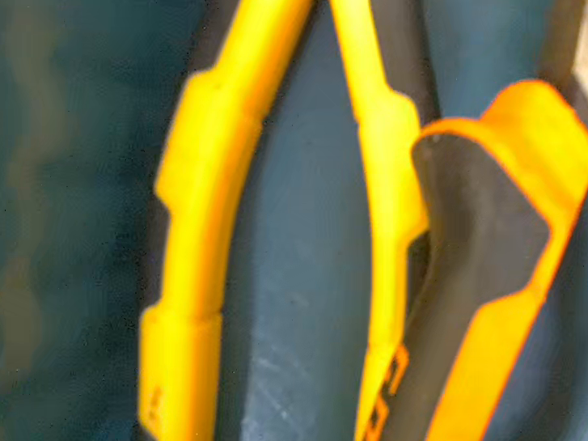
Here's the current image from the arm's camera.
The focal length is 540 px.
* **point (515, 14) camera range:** 9.9 cm
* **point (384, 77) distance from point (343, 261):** 3.5 cm
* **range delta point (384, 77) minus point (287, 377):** -2.1 cm
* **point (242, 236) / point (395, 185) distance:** 3.5 cm
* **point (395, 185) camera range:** 8.8 cm
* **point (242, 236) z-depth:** 11.0 cm
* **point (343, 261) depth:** 10.6 cm
